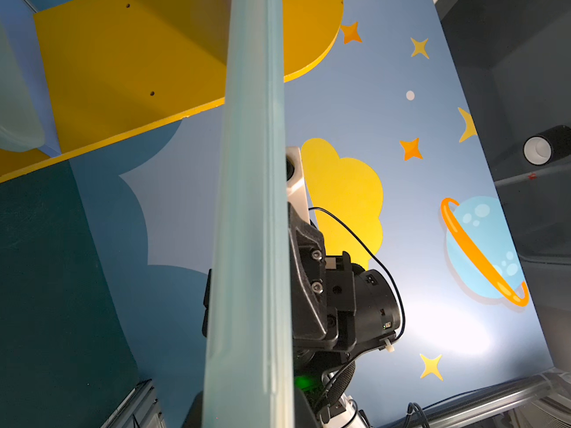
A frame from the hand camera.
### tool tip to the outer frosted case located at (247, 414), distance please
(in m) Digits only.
0.028

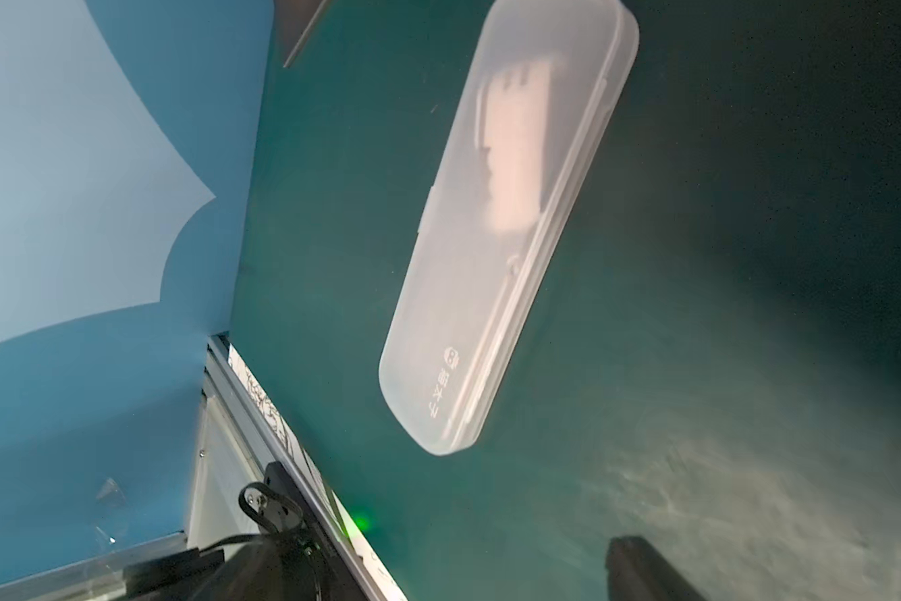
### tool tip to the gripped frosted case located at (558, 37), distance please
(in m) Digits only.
0.186

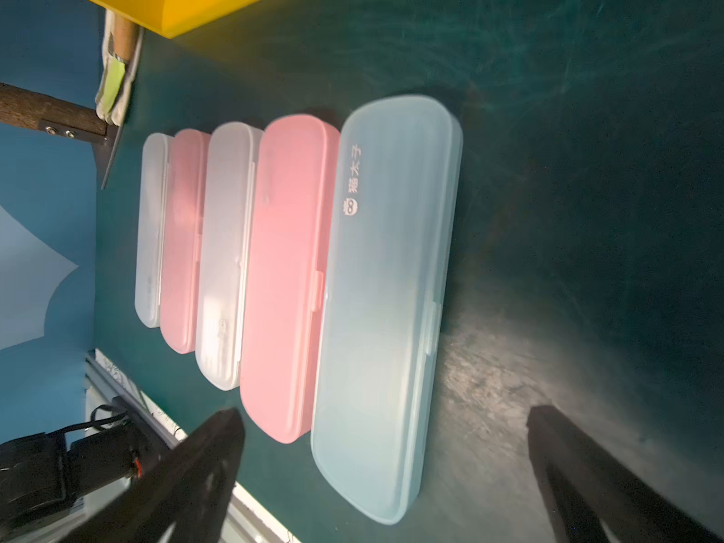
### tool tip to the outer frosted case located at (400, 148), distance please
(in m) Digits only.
0.121

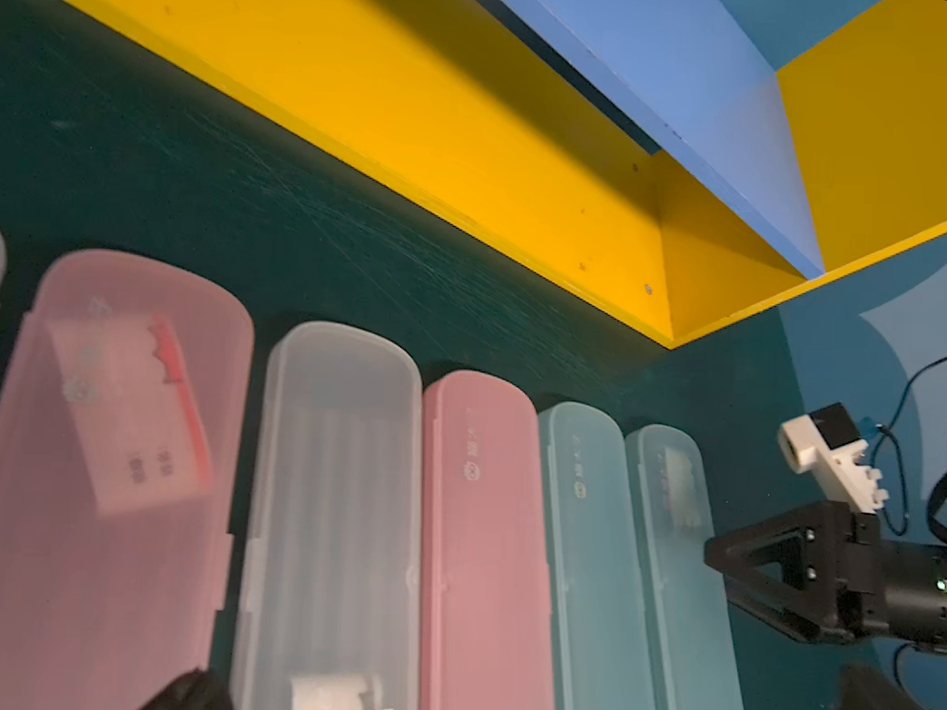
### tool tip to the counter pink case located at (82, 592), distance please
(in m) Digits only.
0.182

